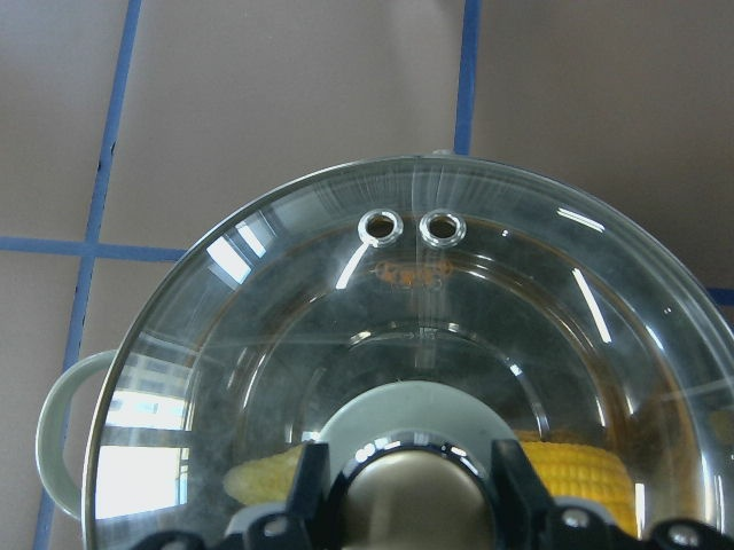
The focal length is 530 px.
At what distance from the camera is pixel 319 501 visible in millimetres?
126

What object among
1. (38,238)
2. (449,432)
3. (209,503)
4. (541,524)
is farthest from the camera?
(38,238)

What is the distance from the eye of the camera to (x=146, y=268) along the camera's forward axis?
1.155 ft

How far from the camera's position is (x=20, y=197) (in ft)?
1.21

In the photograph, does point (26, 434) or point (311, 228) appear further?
point (26, 434)

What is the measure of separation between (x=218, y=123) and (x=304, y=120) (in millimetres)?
60

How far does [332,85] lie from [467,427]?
0.28m

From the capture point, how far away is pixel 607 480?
0.21 m

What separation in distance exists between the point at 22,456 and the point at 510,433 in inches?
13.12

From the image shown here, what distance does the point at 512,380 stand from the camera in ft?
0.70

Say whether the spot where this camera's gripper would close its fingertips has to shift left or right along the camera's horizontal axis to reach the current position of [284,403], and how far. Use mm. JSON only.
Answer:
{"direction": "left", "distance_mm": 46}

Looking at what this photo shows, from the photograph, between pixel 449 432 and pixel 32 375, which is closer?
pixel 449 432

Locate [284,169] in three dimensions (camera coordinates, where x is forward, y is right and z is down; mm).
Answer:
(353, -59, -68)

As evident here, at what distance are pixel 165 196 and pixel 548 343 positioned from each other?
0.882ft

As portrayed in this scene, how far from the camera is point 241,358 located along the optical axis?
0.697 feet

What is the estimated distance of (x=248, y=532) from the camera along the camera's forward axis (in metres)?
0.11

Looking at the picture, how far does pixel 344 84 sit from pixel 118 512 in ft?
0.92

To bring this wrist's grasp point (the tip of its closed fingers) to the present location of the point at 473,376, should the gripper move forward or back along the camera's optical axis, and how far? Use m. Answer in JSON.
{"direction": "forward", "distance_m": 0.055}

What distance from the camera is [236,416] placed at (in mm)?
209

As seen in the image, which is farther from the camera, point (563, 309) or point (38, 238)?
point (38, 238)

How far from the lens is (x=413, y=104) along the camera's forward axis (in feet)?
1.15

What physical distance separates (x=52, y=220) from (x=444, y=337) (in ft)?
0.98

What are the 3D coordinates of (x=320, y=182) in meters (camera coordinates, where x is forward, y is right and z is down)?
(0.213, -0.021, -0.036)

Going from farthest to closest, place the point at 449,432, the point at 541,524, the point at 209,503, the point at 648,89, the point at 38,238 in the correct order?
the point at 38,238, the point at 648,89, the point at 209,503, the point at 449,432, the point at 541,524

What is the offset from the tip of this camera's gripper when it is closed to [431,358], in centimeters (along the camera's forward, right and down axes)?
(5.6, 1.3, -2.5)

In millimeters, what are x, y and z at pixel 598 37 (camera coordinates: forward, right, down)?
(346, 147, -154)

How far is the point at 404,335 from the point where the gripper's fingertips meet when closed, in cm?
6.6
